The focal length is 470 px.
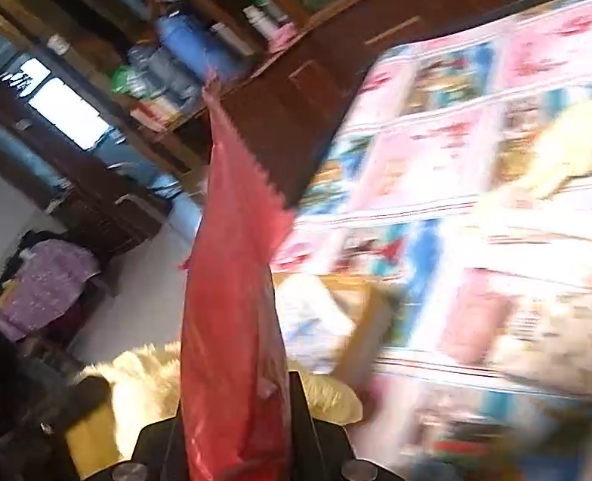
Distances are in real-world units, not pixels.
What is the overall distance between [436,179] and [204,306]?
36.5 cm

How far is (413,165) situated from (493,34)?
0.741 feet

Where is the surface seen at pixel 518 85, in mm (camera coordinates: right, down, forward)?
(222, -152, 404)

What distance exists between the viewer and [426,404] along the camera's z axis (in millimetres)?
269

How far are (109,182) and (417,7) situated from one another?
307.4 cm

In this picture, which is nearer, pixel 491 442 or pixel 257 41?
pixel 491 442

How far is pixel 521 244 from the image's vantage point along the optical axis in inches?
11.63

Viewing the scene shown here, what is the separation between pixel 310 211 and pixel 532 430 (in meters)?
0.352

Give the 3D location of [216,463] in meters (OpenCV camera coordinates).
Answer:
(-0.013, 0.038, 0.072)

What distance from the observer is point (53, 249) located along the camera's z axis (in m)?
3.281

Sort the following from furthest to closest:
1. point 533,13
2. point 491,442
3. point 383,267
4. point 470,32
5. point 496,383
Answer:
point 470,32 → point 533,13 → point 383,267 → point 496,383 → point 491,442

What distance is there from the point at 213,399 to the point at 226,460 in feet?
0.036

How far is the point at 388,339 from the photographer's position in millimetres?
328

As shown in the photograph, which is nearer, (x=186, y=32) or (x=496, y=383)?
(x=496, y=383)

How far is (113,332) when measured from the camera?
117.70 inches

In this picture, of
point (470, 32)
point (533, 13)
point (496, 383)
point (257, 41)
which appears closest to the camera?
point (496, 383)

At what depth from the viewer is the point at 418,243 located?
37.4cm

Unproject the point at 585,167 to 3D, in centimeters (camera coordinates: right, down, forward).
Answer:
(19.6, -5.0, 26.6)

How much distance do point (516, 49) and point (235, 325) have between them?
500 millimetres

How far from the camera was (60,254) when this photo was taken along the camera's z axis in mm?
3295

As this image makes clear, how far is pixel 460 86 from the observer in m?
0.477

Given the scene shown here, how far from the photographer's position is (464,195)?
0.369 m

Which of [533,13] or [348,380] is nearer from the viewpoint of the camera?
[348,380]
